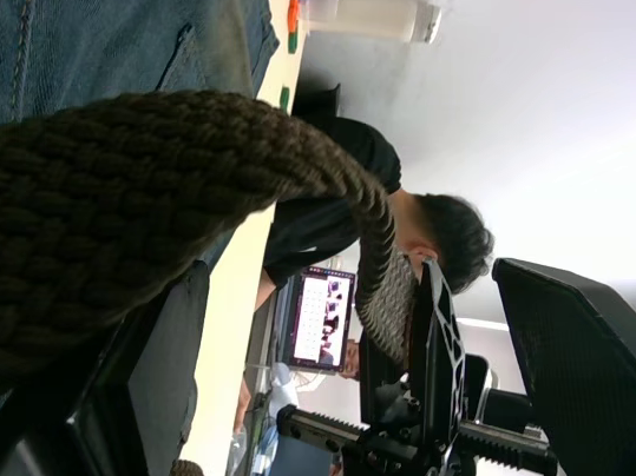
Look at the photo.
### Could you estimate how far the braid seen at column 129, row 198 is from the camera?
Roughly 2.4 in from the viewpoint.

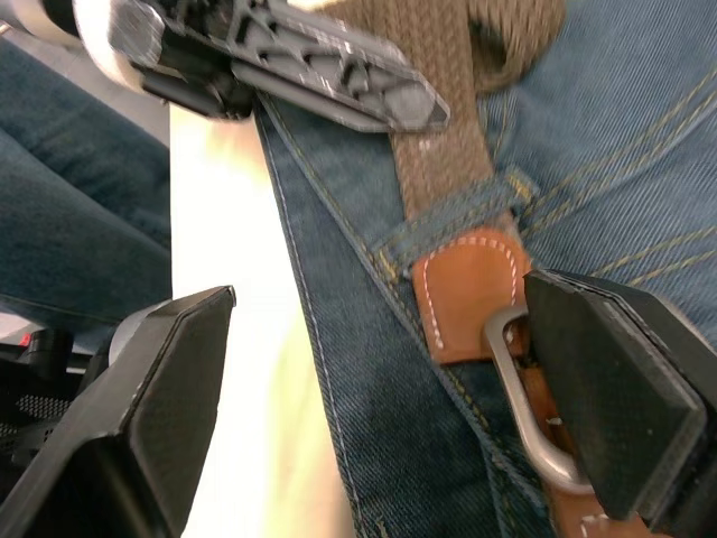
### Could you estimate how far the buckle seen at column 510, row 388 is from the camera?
Roughly 3.6 in from the viewpoint.

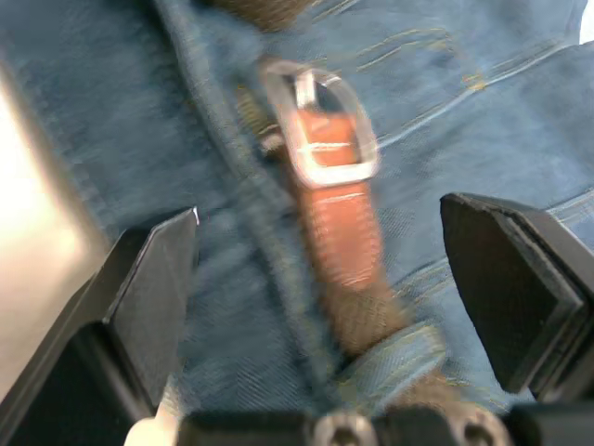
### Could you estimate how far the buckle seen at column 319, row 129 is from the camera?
Roughly 5.0 in from the viewpoint.

